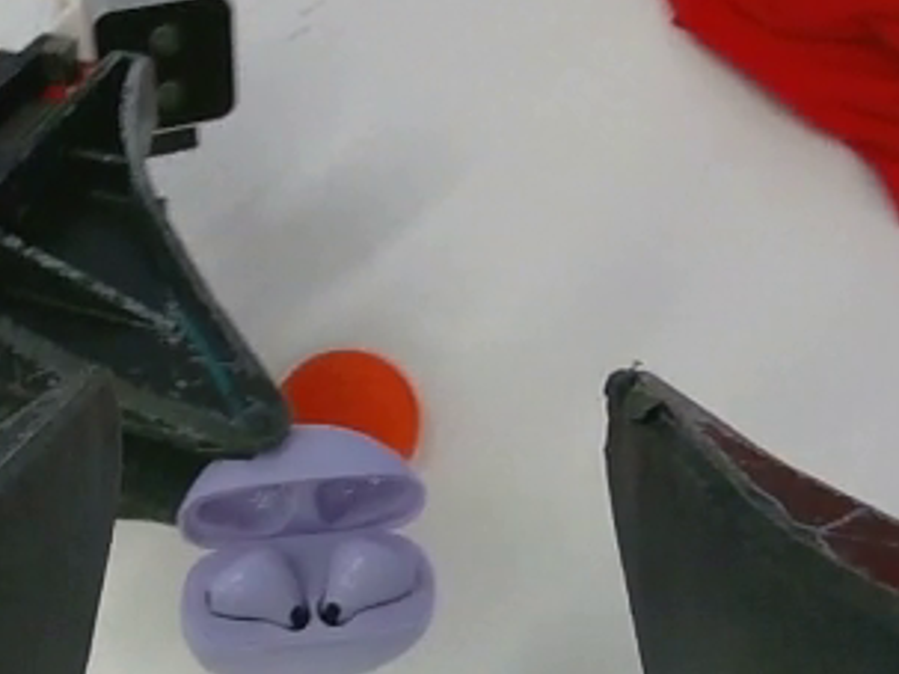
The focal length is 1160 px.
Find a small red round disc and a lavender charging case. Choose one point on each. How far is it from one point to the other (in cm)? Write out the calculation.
Small red round disc: pixel (357, 399), depth: about 37.3 cm
Lavender charging case: pixel (307, 571), depth: about 21.4 cm
Gap across the image: about 1.5 cm
Depth gap = 37.3 - 21.4 = 15.9 cm
Straight-line distance = sqrt(gap across the image^2 + depth gap^2) = sqrt(1.5^2 + 15.9^2) = 16.0 cm
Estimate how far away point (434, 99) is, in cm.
46.5
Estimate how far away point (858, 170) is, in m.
0.433
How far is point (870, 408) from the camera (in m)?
0.382
